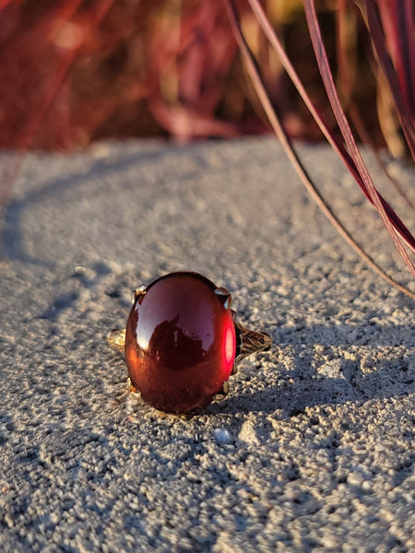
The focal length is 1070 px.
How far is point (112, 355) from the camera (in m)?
0.15
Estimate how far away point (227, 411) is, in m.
0.13
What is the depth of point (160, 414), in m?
0.13
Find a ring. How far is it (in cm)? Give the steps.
Position in the image: (183, 341)
Opposite edges: (160, 409), (206, 278)
Apparent span = sqrt((206 - 160)^2 + (409 - 278)^2) = 139 px
Actual span: about 1.6 cm
Distance from the camera = focal length * actual span / apparent span = 1070 * 1.6 / 139 = 12.3 cm
